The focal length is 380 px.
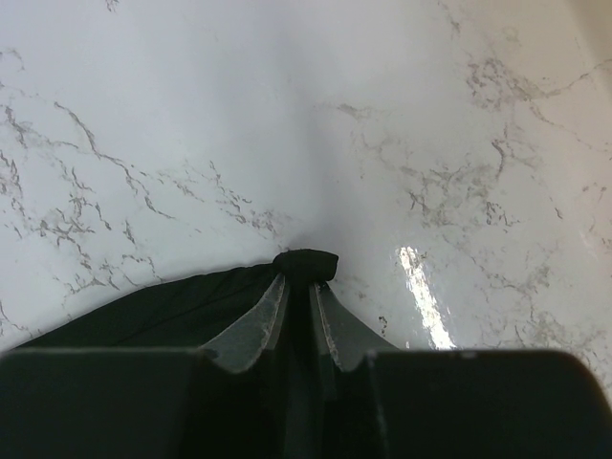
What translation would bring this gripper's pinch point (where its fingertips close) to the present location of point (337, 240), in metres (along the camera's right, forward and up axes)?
(0.015, 0.002, 0.017)

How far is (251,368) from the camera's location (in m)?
0.064

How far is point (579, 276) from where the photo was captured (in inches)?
5.61

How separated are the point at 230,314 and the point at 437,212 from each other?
93 millimetres

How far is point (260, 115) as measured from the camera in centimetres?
14.9

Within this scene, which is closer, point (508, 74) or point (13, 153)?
point (508, 74)

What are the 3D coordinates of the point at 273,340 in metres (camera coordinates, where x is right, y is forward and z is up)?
(-0.007, 0.088, -0.026)

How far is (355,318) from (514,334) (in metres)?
0.088

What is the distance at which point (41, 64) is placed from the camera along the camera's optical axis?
0.156 meters

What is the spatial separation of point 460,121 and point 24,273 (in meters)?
0.196

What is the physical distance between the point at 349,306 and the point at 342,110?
3.08 inches

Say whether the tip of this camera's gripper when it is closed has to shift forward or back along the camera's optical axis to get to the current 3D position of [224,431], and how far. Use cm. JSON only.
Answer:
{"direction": "back", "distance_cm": 9.7}

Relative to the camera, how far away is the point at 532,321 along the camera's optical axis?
0.146 metres

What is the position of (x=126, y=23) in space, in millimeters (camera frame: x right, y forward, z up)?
(-72, 151, 84)

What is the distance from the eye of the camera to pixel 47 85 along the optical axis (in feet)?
0.514

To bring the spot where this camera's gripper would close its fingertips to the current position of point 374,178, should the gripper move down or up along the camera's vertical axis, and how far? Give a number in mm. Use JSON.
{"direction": "up", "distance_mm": 41}

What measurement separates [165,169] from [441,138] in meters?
0.111

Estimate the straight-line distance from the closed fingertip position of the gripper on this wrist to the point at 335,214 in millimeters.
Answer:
30

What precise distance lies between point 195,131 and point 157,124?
0.017 meters

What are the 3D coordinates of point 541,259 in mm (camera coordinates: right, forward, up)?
(92, 143, -11)

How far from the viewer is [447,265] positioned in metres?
0.147

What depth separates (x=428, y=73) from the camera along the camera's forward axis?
5.55 inches

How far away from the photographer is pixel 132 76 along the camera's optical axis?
153mm
